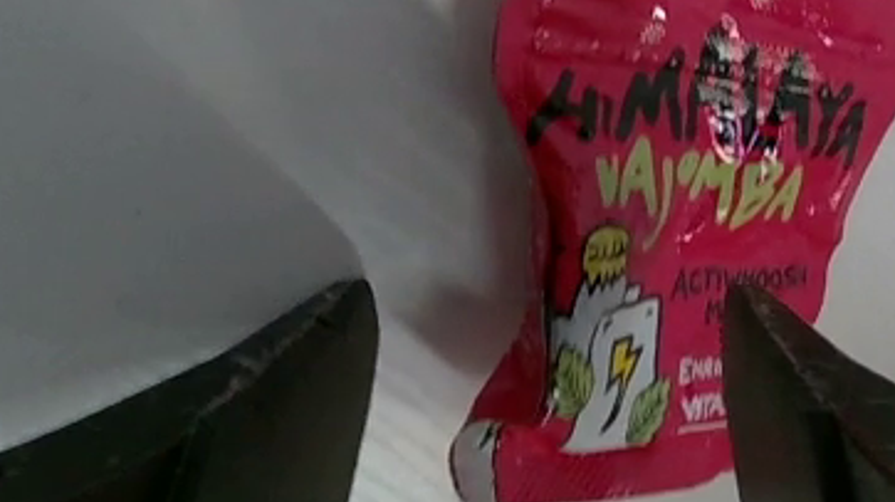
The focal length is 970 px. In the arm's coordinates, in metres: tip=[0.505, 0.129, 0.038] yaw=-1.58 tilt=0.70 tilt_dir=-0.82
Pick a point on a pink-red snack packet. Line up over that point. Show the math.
Pink-red snack packet: at (695, 171)
Where the gripper would land: (542, 304)
Gap right in the picture: about 0.031 m
Gap up in the picture: about 0.014 m
Picture right, in the arm's axes = (cos(yaw), sin(yaw)) = (cos(-1.58), sin(-1.58)) = (-0.009, -1.000)
Picture up, in the arm's axes = (-sin(yaw), cos(yaw)) = (1.000, -0.009)
Move = gap right * picture right + gap up * picture up = 0.031 * (-0.009, -1.000) + 0.014 * (1.000, -0.009) = (0.014, -0.031) m
New position = tip + move = (0.505, 0.129) + (0.014, -0.031) = (0.519, 0.098) m
Length of the move = sqrt(0.014^2 + (-0.031)^2) = 0.034 m
Lined up to begin with (within 0.02 m)? 0.034 >= 0.02, so no
